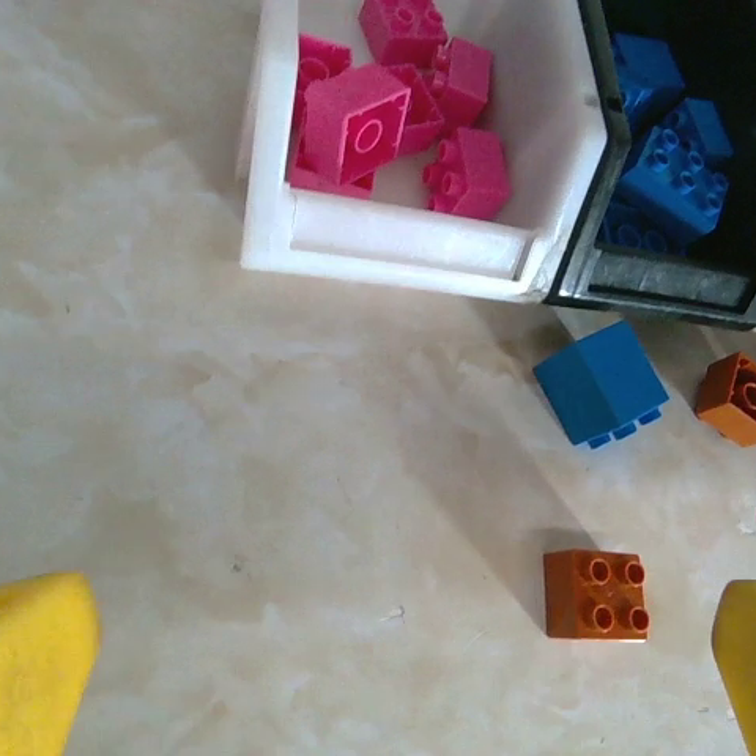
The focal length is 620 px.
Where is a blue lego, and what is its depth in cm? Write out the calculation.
Pixel: (602, 386)
Edges: (577, 342), (629, 436)
Size in the image = sqrt((629 - 577)**2 + (436 - 342)**2) = 107 px
Physical size ~ 4.3 cm
Depth = focal length * physical size / size in the image = 620 * 4.3 / 107 = 24.9 cm
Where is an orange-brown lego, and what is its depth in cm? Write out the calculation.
Pixel: (594, 599)
Edges: (545, 595), (643, 595)
Size in the image = 643 - 545 = 98 px
Physical size ~ 3.6 cm
Depth = focal length * physical size / size in the image = 620 * 3.6 / 98 = 22.8 cm
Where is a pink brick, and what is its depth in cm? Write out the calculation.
Pixel: (405, 30)
Edges: (364, 33), (446, 33)
Size in the image = 446 - 364 = 82 px
Physical size ~ 3.9 cm
Depth = focal length * physical size / size in the image = 620 * 3.9 / 82 = 29.5 cm
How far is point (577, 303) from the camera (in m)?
0.26
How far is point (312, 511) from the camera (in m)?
0.22
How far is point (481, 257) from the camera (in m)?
0.23
